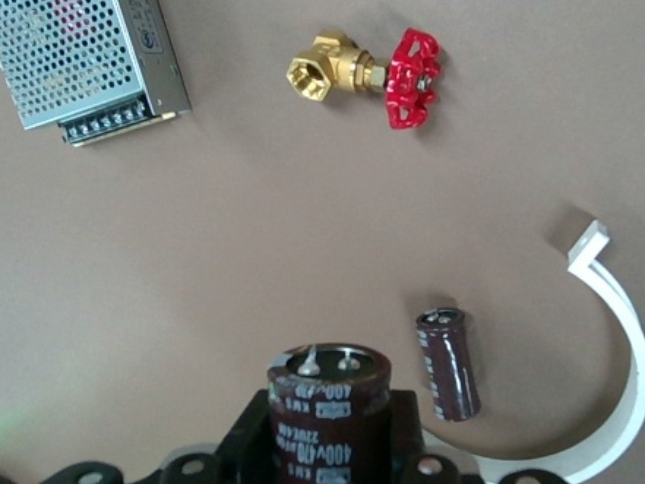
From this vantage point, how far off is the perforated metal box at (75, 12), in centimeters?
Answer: 33.3 cm
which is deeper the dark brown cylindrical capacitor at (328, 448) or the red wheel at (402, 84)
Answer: the red wheel
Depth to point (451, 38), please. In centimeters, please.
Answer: 29.8 cm
